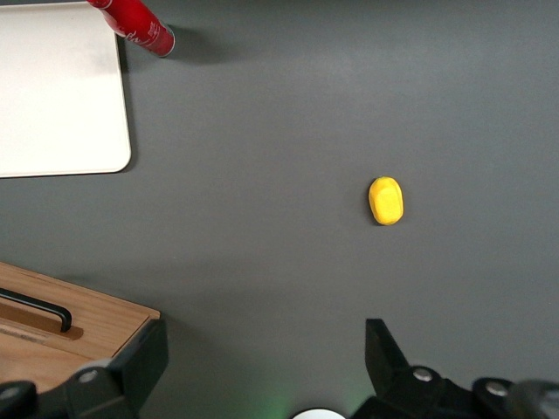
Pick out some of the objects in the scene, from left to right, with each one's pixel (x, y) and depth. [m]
- wooden drawer box: [33, 346]; 0.459 m
- white tray: [63, 109]; 0.556 m
- red spray can: [132, 20]; 0.410 m
- yellow computer mouse: [385, 195]; 0.545 m

